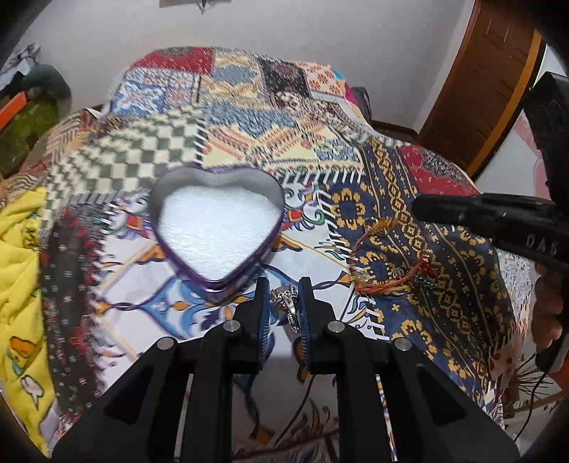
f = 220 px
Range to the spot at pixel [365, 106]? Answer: Roughly 1276mm from the viewpoint.
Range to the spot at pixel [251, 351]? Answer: Roughly 68mm from the viewpoint.
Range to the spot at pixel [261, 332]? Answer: Roughly 78mm from the viewpoint.
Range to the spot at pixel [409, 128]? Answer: Roughly 1793mm from the viewpoint.
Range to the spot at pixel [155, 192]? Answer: Roughly 133mm from the viewpoint.
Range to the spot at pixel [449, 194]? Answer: Roughly 224mm from the viewpoint.
